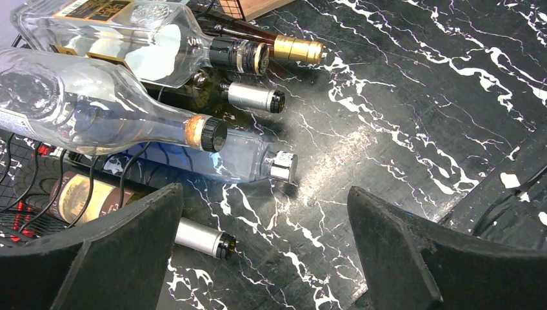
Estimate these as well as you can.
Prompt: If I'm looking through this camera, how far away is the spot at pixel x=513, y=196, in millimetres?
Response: 324

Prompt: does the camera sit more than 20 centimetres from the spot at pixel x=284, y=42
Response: Yes

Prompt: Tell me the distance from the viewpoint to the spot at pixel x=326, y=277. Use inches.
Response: 12.9

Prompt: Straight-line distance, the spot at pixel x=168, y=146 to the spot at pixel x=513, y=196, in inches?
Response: 16.1

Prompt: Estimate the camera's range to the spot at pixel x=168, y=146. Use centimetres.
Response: 32.8

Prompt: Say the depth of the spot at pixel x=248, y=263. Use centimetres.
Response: 34.5

